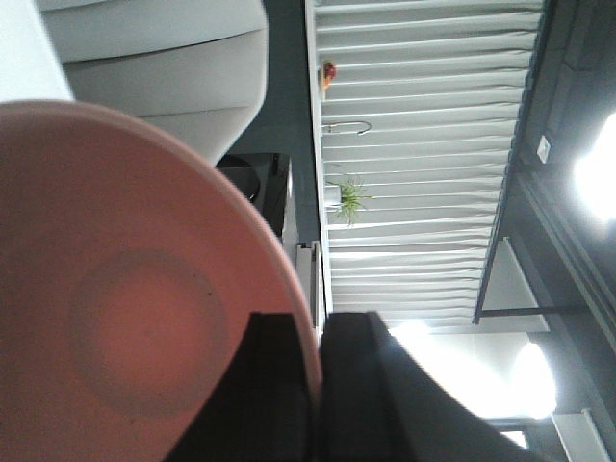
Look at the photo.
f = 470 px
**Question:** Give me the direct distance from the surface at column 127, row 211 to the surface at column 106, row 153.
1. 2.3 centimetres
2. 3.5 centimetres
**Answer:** 1.

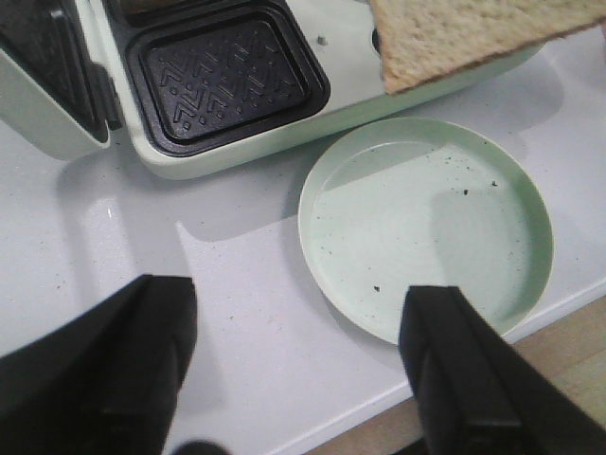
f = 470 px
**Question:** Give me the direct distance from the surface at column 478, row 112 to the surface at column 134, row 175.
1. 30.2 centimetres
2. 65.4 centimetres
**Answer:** 1.

